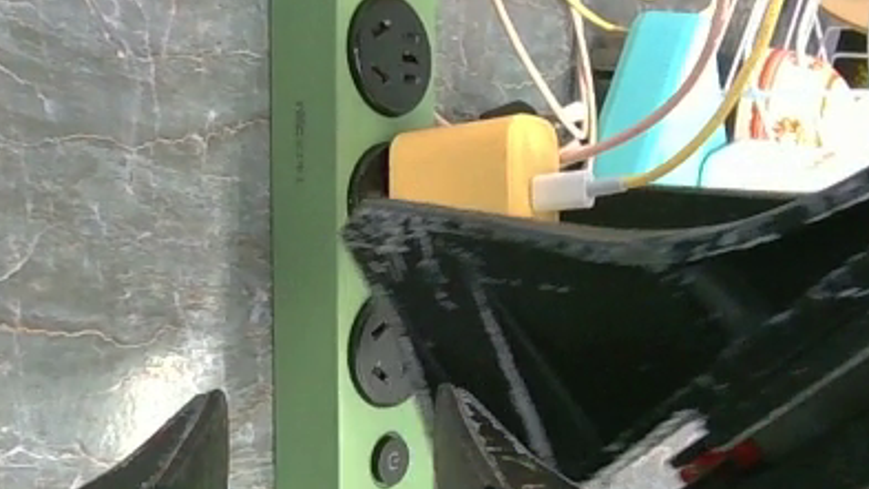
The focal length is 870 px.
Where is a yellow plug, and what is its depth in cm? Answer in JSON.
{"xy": [476, 167], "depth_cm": 24.2}
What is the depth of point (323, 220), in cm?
25.9
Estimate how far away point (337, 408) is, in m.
0.261
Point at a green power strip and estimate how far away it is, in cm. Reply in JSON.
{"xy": [334, 437], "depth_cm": 26.2}
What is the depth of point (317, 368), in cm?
26.5
